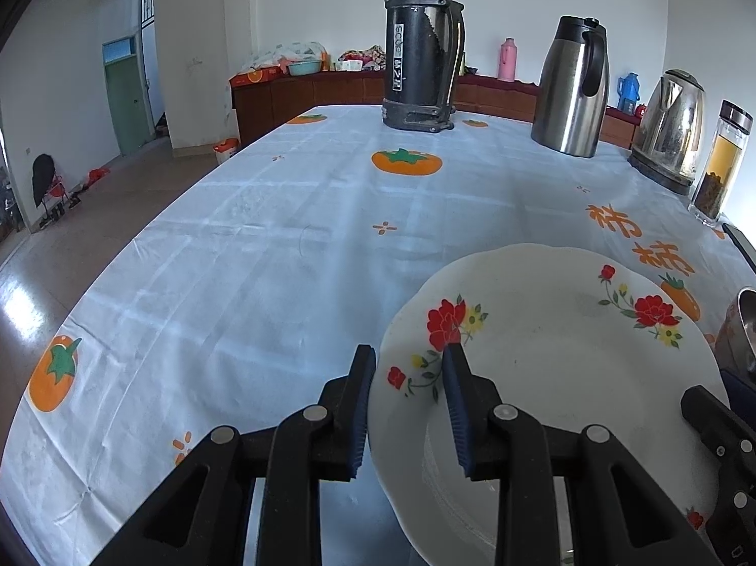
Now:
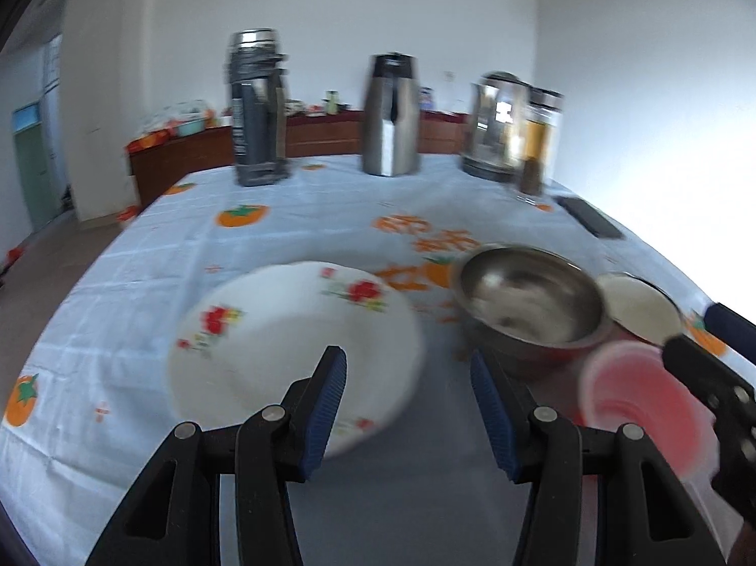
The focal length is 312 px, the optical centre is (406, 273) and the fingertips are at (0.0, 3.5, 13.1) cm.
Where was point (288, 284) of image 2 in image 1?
[551, 280]
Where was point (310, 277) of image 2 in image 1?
[583, 275]
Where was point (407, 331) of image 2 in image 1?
[715, 383]
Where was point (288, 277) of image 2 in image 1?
[550, 269]
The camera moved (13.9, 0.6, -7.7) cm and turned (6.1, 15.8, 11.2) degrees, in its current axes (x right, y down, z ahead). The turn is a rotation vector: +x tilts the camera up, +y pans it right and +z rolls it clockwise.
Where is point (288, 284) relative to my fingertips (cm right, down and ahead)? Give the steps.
In image 1: (551, 280)
Lens distortion: too large to triangulate
Depth by eye ≈ 25.1 cm
Right of the camera ≈ -10.0 cm
Down from the camera ≈ 0.9 cm
Offset = (right, down, depth) - fingertips = (-10.0, 0.9, 25.1) - (0.0, 3.5, 13.1) = (-10.0, -2.6, 12.0) cm
Between the fingers? no
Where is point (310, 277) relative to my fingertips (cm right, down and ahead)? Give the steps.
In image 1: (583, 275)
Lens distortion: too large to triangulate
Depth by eye ≈ 25.4 cm
Right of the camera ≈ -8.1 cm
Down from the camera ≈ 0.4 cm
Offset = (right, down, depth) - fingertips = (-8.1, 0.4, 25.4) - (0.0, 3.5, 13.1) = (-8.1, -3.1, 12.3) cm
Between the fingers? no
